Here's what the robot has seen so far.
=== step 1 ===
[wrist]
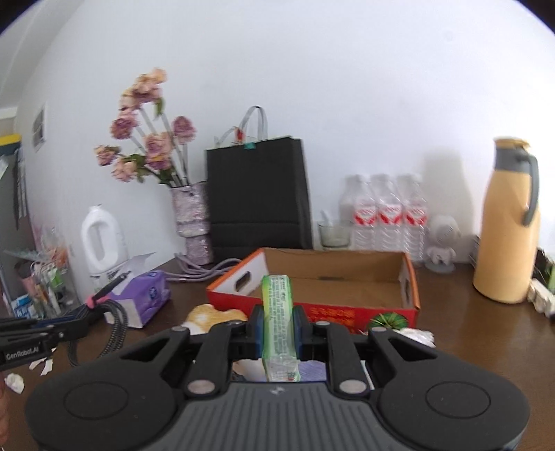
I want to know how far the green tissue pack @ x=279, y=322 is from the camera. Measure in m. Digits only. 0.117
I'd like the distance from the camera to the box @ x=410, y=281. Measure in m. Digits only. 0.367
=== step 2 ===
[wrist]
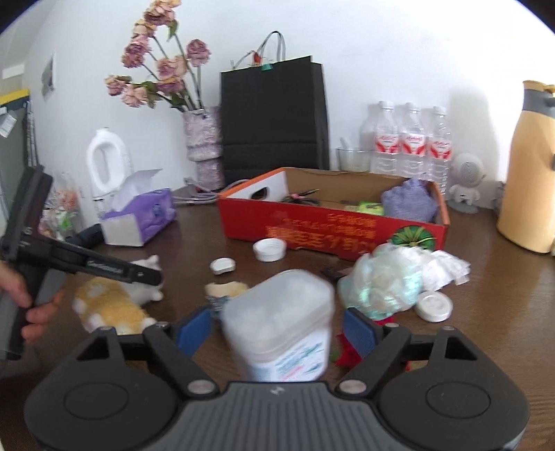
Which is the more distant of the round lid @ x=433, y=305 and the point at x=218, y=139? point at x=218, y=139
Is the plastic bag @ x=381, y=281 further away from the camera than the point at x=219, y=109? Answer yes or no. No
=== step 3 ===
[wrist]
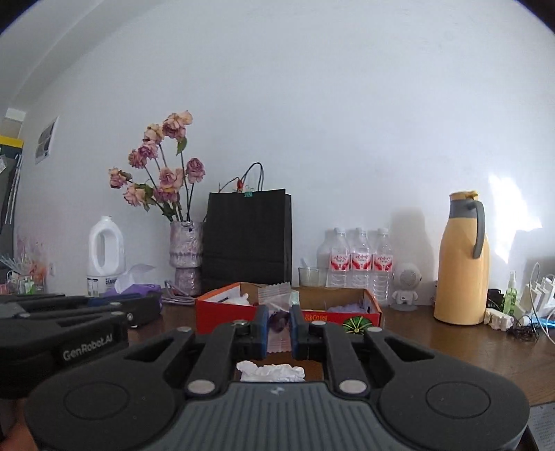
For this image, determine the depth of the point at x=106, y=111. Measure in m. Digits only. 1.026
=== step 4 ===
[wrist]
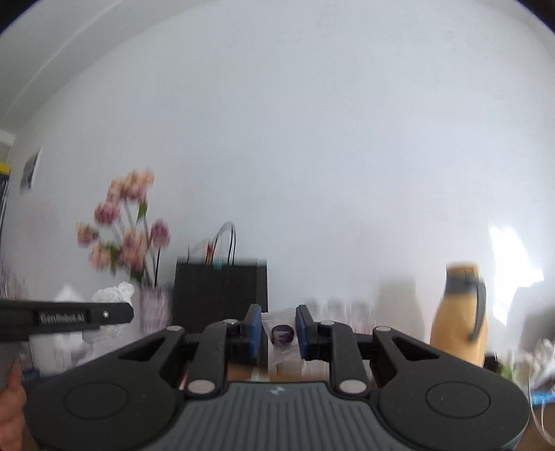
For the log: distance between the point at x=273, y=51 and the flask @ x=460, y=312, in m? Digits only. 1.050
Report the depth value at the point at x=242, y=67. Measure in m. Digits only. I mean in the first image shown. 0.599
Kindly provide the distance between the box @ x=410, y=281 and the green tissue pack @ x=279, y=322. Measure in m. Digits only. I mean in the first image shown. 0.325
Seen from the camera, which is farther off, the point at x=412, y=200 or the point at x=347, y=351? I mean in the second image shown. point at x=412, y=200
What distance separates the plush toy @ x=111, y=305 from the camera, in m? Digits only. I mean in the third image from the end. 0.194
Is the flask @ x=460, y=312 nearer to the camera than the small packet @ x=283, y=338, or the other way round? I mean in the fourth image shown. small packet
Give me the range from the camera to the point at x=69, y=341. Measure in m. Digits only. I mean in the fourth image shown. 0.437
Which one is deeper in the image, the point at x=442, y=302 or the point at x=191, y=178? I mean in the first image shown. point at x=191, y=178
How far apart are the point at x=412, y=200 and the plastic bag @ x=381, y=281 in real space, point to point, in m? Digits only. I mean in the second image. 0.247
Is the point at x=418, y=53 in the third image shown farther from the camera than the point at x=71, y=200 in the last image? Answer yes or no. No
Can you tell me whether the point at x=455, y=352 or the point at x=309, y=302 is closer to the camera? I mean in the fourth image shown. point at x=455, y=352
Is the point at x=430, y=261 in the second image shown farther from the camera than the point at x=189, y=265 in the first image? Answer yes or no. No
